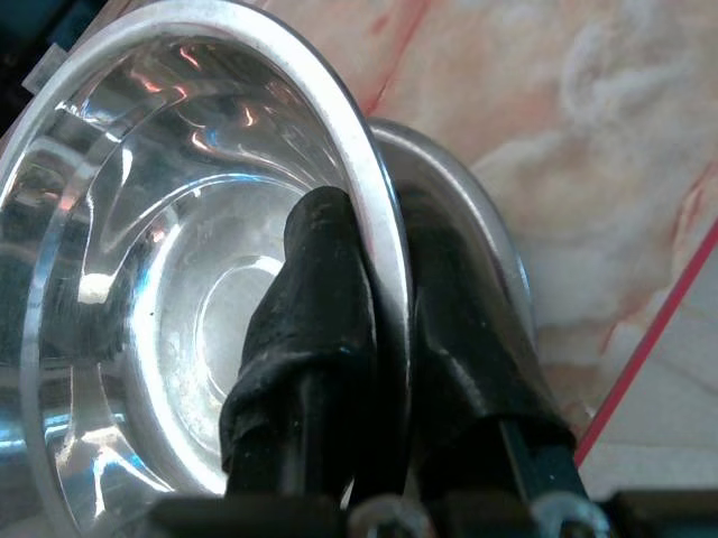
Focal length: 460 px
which farther the surface at (616,33) or the surface at (196,131) = The surface at (616,33)
the surface at (219,83) depth value = 11.2 centimetres
the surface at (624,19) to the surface at (81,464) straight line = 23.4 centimetres
the surface at (99,256) to the surface at (616,33) straight line = 19.4 centimetres
the surface at (99,256) depth = 15.1 centimetres
sensor-to-surface at (507,197) distance = 15.1 centimetres
